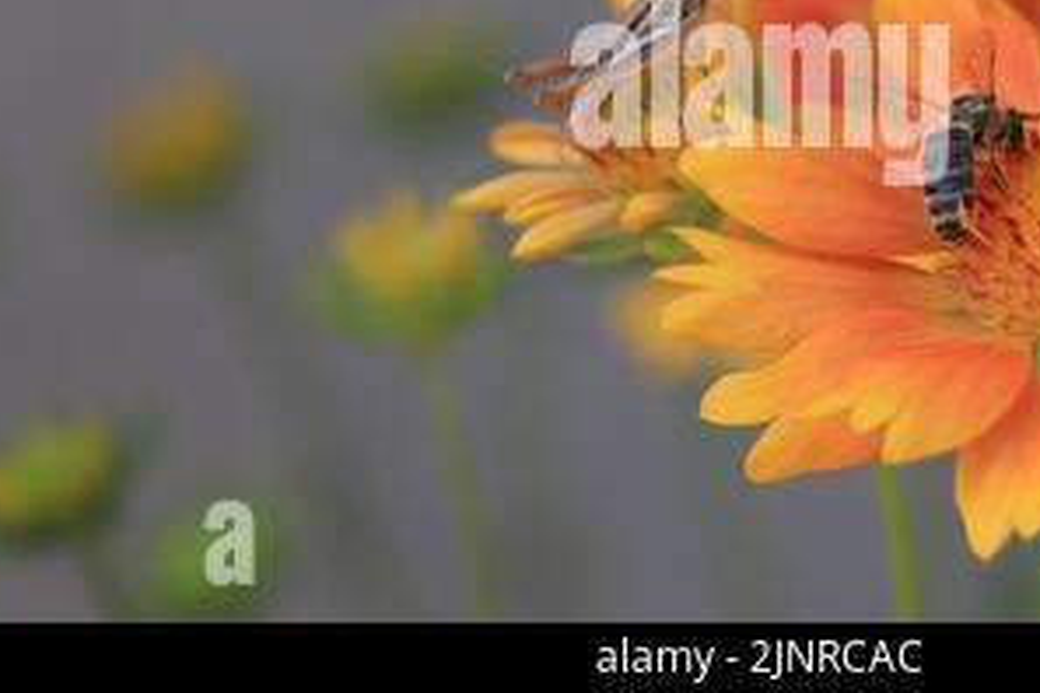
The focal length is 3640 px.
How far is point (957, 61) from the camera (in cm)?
31.9
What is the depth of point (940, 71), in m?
0.320
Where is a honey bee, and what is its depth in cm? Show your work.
Pixel: (961, 159)
Edges: (933, 225), (996, 99)
Apparent size = sqrt((996 - 933)**2 + (225 - 99)**2) = 141 px
Actual size ~ 1.2 cm
Distance = focal length * actual size / apparent size = 3640 * 1.2 / 141 = 31.0 cm
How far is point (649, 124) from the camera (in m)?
0.307
